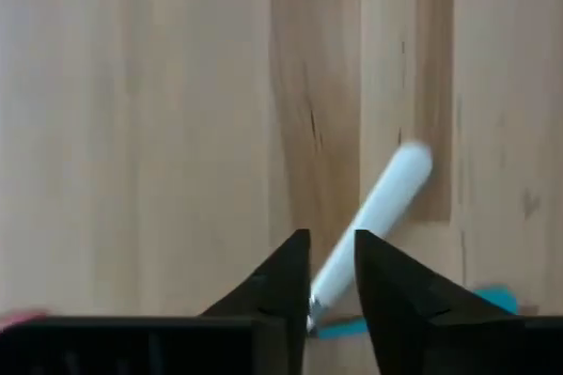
To land the fingertips on the teal-handled fork at pixel (503, 297), translate the gripper 8.4 centimeters to the right, 4.9 centimeters down and 3.8 centimeters forward.
The separation between the fingertips and the white-handled fork at pixel (382, 205) measures 5.8 centimeters.
